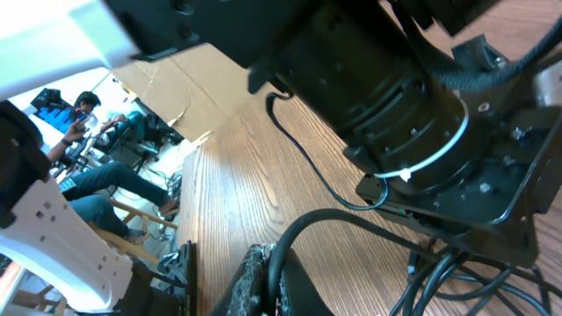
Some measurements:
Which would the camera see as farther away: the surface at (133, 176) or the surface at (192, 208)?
The surface at (133, 176) is deeper.
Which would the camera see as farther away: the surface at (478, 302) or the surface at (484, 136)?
The surface at (478, 302) is deeper.
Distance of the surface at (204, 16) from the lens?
Around 9.6 cm.
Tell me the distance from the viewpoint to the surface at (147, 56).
Approximately 11.2 cm.
